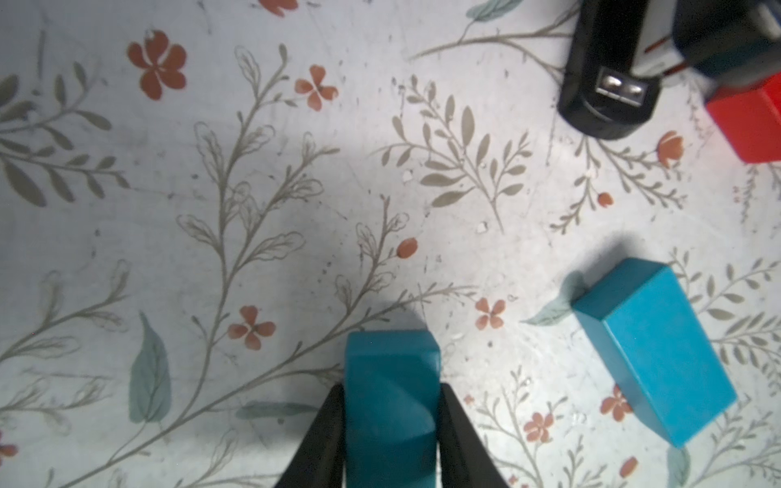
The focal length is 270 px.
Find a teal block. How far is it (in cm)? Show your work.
Location: (391, 361)
Edges: (345, 409), (437, 409)
Size in the image = 437 − 345 = 92 px
Real size ≈ 2.8 cm
Depth = focal length × real size / size in the image = 270 × 2.8 / 92 = 8.2 cm
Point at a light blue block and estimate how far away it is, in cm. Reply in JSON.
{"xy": [635, 314], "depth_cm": 9.1}
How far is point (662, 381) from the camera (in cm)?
9.5
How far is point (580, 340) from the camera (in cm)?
10.6
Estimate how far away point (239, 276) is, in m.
0.09
